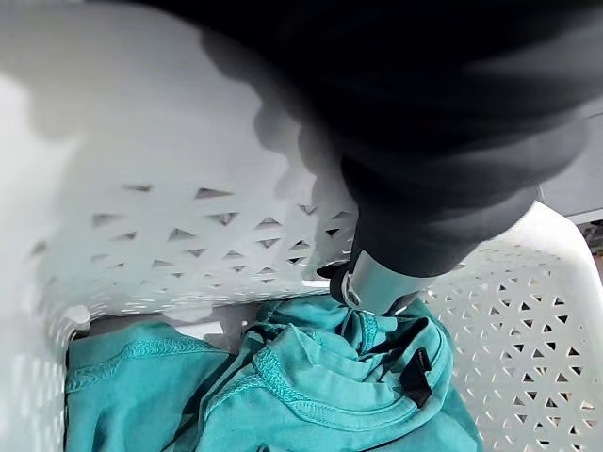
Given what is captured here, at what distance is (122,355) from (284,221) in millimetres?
134

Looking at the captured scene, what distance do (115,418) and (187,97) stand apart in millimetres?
172

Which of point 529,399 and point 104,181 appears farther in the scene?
point 529,399

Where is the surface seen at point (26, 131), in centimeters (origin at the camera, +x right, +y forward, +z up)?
(-4.4, 4.4, 1.6)

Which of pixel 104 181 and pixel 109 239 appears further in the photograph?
pixel 109 239

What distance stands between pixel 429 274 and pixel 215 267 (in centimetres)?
8.3

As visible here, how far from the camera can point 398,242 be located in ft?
0.241

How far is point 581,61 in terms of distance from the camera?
3.8cm

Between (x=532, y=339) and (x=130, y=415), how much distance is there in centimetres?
25.2

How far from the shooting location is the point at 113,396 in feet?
0.487

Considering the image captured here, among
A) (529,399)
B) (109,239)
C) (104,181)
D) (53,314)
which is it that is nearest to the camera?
(104,181)

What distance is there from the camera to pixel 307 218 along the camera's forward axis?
8.8 centimetres

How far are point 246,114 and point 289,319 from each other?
174mm

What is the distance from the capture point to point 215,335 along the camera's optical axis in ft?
0.676

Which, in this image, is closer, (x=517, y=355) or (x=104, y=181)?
(x=104, y=181)

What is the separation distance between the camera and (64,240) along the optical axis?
7.1cm

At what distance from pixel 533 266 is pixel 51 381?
10.46 inches

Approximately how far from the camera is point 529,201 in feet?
0.218

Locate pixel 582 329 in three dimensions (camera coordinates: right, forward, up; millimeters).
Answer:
(166, 171, -57)

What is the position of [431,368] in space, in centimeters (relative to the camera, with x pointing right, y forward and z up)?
(8.6, 19.8, -9.3)

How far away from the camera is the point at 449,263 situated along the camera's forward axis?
7.8 cm

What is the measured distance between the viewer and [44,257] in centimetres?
7.3

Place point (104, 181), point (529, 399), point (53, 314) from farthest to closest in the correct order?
point (529, 399) → point (53, 314) → point (104, 181)
